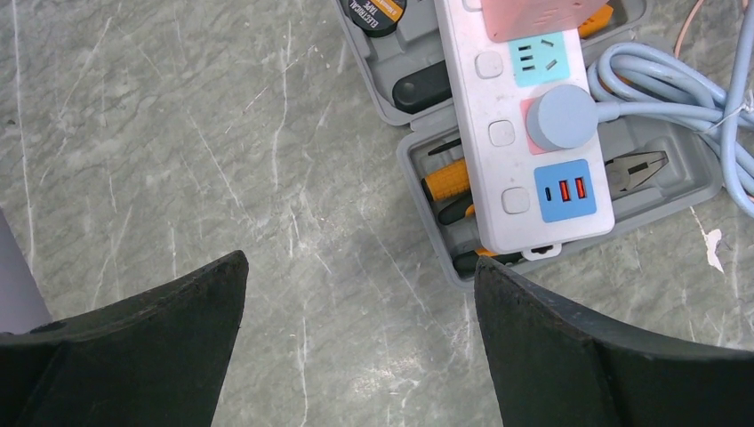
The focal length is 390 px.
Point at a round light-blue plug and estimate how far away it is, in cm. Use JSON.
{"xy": [561, 117], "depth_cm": 21.5}
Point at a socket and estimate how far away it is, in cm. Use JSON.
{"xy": [538, 52], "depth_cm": 23.2}
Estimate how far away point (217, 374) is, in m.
0.12
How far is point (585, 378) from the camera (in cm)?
6.8
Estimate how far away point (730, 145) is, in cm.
23.4
